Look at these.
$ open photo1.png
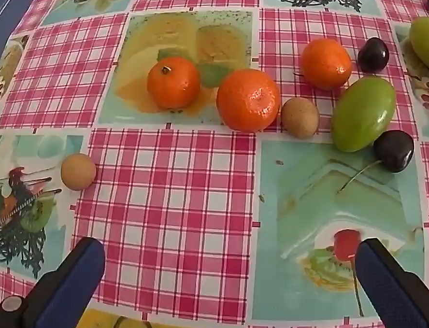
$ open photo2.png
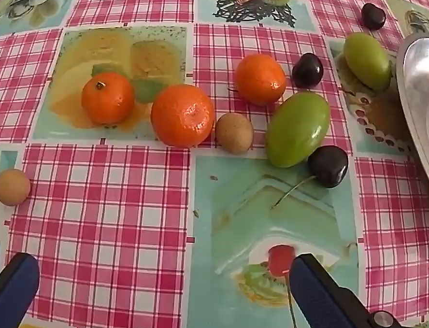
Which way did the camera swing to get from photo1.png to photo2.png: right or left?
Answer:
right
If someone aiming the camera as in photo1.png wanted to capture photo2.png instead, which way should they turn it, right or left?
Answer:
right
